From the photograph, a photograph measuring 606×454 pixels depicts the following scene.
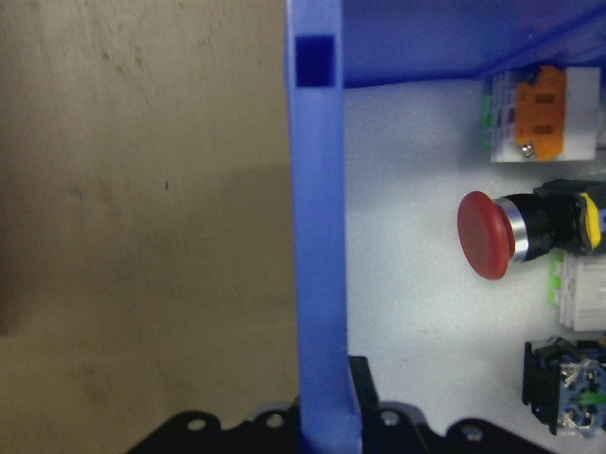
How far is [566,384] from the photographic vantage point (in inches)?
9.68

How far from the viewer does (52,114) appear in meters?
0.291

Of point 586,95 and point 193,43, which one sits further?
point 193,43

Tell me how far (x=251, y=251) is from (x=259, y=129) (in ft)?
0.277

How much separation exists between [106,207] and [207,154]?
0.080m

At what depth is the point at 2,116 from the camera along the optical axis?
0.956 feet

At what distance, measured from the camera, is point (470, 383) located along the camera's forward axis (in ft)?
0.941

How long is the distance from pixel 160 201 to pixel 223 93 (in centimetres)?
8.6

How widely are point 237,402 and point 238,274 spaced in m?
0.099

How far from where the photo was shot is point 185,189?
0.985 ft

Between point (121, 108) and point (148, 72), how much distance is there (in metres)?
0.030

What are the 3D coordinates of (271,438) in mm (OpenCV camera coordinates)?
(-9, 52, 108)

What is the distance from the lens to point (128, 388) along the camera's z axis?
1.067 ft

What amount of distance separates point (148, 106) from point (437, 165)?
191 mm

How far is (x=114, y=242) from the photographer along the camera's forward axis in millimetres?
306

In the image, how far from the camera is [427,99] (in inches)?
10.05

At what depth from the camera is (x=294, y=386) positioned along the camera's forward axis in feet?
1.066

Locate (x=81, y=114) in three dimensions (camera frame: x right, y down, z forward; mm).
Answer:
(-150, -74, 291)

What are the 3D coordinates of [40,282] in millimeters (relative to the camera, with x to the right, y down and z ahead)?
(-190, 40, 311)

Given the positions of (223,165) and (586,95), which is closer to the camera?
(586,95)

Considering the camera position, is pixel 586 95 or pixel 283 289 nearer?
pixel 586 95
